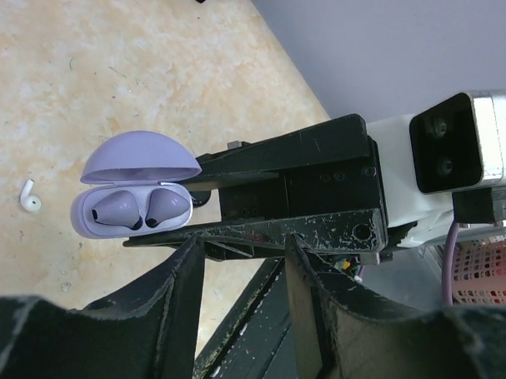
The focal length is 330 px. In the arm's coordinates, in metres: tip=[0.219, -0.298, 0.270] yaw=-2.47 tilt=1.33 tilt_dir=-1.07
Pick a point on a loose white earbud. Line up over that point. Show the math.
Loose white earbud: at (28, 196)
Spot straight below the gripper: (235, 246)
Offset right in the picture ≈ -0.094 m
Offset up in the picture ≈ 0.085 m
Picture right, in the arm's axes = (cos(yaw), sin(yaw)) = (cos(-2.47), sin(-2.47)) = (-0.783, -0.622)
Picture up, in the arm's axes = (-sin(yaw), cos(yaw)) = (0.622, -0.783)
Move = offset right × picture right + offset up × picture up = -0.094 × (-0.783, -0.622) + 0.085 × (0.622, -0.783) = (0.126, -0.008) m
Goal = tip + move = (0.219, -0.298) + (0.126, -0.008) = (0.345, -0.306) m
Length of the move = √(0.126² + (-0.008)²) = 0.126 m
Lined up to begin with (within 0.02 m)? 0.126 ≥ 0.02, so no
